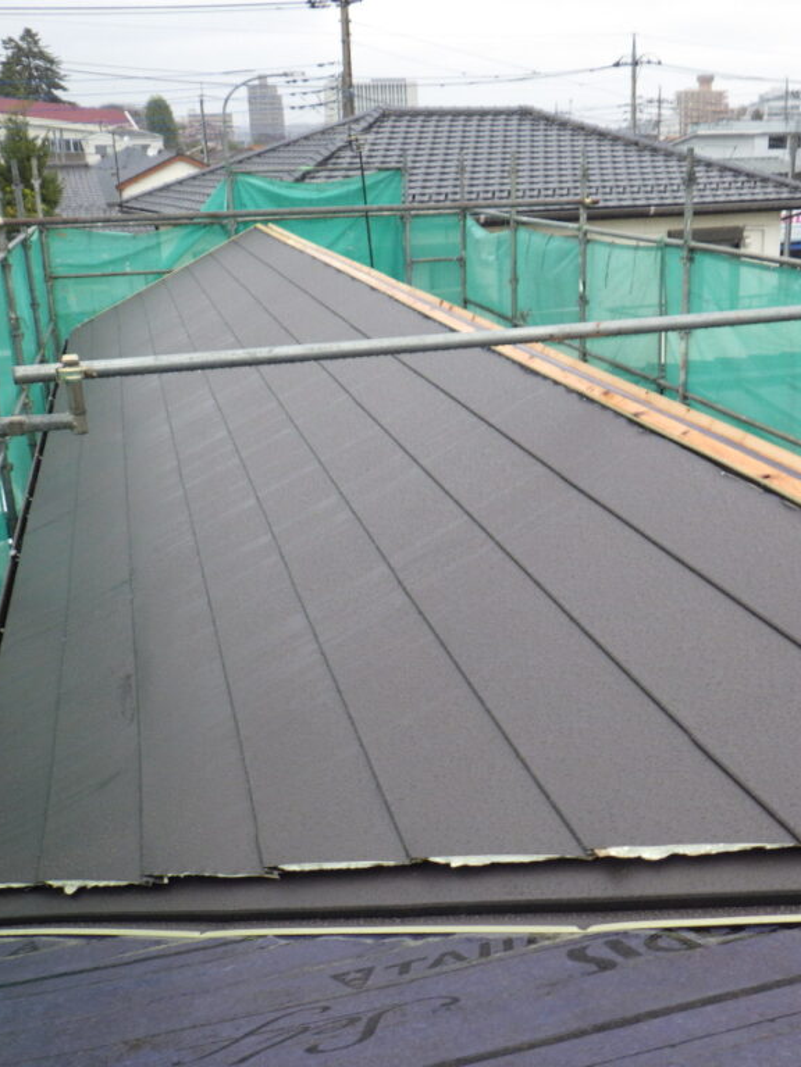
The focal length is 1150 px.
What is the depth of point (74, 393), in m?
3.083
